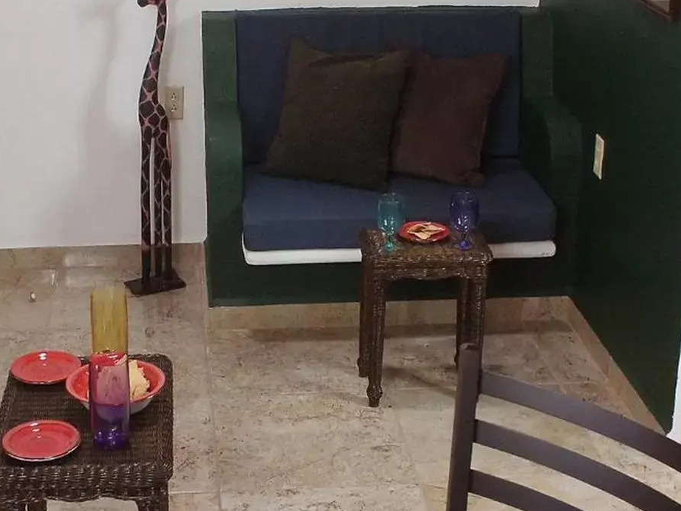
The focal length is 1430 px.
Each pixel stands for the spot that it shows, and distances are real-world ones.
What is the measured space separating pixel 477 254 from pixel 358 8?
1.21 meters

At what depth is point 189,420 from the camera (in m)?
3.91

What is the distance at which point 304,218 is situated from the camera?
425 centimetres

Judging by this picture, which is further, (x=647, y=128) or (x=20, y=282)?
(x=20, y=282)

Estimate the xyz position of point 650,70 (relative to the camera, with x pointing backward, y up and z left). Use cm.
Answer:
(-387, 48, -81)

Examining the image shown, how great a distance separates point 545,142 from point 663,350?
3.20 feet

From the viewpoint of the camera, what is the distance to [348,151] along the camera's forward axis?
4.43 meters

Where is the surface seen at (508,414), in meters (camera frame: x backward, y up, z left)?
(-4.03, -0.44, -0.47)

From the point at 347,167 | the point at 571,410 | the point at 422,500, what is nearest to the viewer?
the point at 571,410

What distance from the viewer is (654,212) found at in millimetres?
3836

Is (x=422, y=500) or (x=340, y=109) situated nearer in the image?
(x=422, y=500)

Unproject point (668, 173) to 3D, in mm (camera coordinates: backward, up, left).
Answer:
(-3730, 207, -831)

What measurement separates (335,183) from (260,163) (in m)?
0.35

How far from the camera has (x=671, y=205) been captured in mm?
3712

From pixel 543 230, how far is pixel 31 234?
5.93ft

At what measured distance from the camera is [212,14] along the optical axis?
467cm

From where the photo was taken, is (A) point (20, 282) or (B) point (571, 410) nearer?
(B) point (571, 410)

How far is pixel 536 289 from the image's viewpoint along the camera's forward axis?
15.1 feet

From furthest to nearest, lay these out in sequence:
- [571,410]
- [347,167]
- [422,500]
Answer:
[347,167] → [422,500] → [571,410]

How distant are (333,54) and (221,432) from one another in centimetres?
139

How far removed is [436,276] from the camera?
4.01 m

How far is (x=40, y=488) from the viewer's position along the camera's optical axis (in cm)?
249

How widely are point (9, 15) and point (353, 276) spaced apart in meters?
1.45
